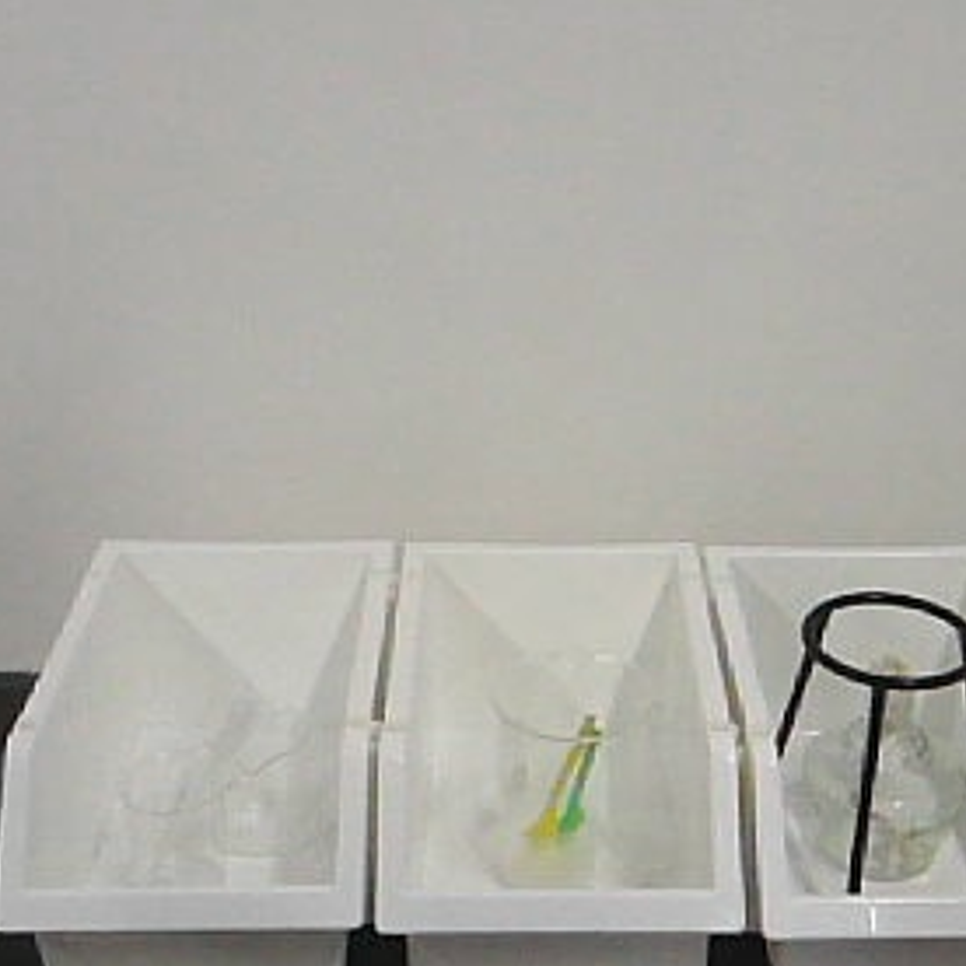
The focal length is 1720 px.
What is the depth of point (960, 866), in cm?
83.8
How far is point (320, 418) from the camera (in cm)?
93.8
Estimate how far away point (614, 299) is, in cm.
91.5
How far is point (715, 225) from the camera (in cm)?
89.4
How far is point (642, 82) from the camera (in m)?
0.867
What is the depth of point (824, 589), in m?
0.893
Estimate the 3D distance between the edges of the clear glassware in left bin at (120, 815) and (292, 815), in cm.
8.5
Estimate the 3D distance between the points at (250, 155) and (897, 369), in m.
0.359
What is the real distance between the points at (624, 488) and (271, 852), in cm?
27.7
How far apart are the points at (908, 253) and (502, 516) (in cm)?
26.3
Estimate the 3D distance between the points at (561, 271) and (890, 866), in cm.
34.5
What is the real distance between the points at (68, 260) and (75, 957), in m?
0.358
